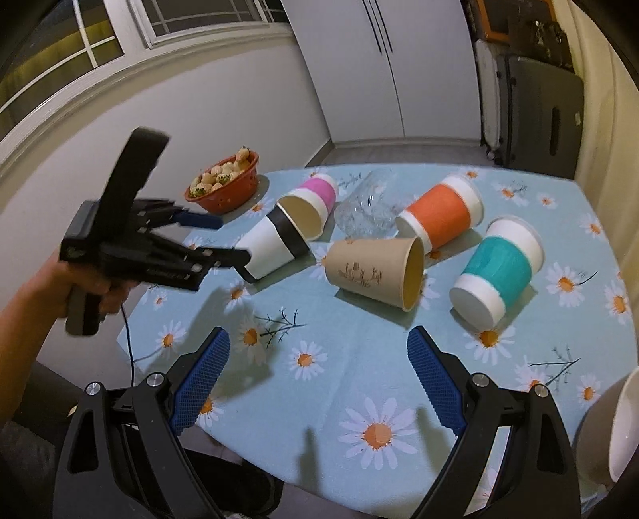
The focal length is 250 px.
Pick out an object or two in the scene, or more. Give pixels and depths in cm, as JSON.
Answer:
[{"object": "white cup", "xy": [272, 246], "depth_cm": 28.8}]

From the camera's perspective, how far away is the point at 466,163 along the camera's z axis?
108.7 centimetres

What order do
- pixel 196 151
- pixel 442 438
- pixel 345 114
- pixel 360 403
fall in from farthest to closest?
pixel 345 114, pixel 196 151, pixel 360 403, pixel 442 438

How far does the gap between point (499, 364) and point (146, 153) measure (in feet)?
1.062

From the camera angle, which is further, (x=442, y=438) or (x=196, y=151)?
(x=196, y=151)

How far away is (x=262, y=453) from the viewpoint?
0.570 ft

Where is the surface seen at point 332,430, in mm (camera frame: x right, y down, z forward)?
(13, 142, 176)

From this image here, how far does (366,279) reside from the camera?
217 mm

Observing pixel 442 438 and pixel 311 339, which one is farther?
pixel 311 339

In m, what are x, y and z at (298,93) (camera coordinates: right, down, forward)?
(-0.109, -1.022, 1.194)

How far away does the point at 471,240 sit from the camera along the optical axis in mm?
260

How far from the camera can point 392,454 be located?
14.7 centimetres

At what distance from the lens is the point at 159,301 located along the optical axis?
37.2 centimetres

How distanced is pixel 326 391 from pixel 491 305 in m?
0.161

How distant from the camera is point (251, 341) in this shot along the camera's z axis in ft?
0.869

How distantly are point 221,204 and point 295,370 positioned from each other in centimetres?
36.8

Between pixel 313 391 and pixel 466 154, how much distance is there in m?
1.512

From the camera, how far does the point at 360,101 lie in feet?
4.150
